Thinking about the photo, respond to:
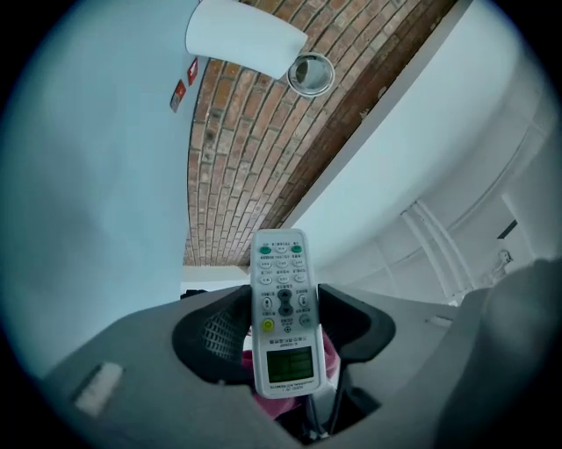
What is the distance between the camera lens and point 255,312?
3.03 inches

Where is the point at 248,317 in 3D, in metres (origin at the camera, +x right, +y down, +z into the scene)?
(-0.025, 0.067, 0.078)

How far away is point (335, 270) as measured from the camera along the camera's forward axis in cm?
250.6

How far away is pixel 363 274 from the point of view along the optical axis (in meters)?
2.01

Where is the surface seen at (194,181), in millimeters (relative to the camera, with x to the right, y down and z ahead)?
(-445, -195, 572)

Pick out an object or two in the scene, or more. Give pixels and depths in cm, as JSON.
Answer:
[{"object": "remote control", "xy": [284, 307], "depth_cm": 8.0}]

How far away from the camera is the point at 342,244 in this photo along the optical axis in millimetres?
1585

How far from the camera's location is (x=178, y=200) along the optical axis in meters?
0.48

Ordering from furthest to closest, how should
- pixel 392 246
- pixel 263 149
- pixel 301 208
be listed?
pixel 392 246, pixel 301 208, pixel 263 149

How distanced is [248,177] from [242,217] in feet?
1.07

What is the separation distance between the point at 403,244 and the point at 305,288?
2270mm

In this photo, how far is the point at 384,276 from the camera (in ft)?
5.60

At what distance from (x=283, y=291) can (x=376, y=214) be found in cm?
139.6

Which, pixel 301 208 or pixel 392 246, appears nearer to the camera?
pixel 301 208

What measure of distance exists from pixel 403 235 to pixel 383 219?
66.6 centimetres

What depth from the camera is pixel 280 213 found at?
967 millimetres

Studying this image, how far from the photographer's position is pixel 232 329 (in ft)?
0.20

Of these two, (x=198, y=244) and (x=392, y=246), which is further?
(x=392, y=246)
